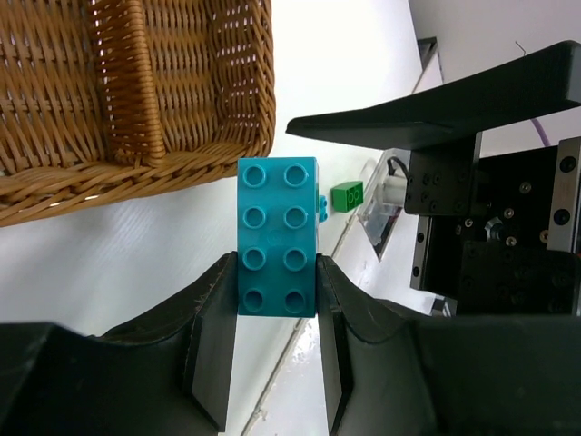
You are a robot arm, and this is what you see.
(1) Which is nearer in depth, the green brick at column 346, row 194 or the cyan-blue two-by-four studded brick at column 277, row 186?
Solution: The cyan-blue two-by-four studded brick
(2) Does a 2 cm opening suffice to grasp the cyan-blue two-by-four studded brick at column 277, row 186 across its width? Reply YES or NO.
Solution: NO
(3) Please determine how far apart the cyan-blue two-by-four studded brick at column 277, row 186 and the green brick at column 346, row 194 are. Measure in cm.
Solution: Around 32 cm
